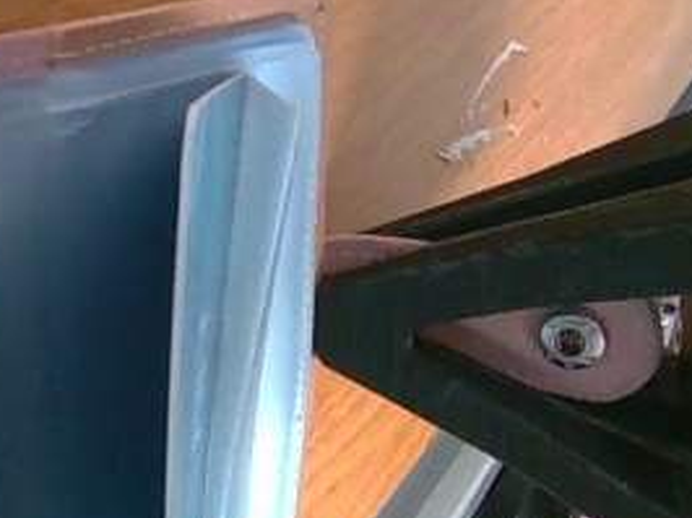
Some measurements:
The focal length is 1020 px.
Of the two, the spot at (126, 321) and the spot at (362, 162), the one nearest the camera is the spot at (126, 321).
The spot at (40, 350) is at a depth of 96 mm.
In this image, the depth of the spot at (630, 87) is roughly 361 mm.
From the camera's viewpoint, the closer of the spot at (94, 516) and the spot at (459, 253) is the spot at (94, 516).
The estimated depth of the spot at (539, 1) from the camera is 245 mm.
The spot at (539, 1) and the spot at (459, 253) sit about 114 mm from each other.
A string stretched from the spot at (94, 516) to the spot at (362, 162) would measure 88 mm.
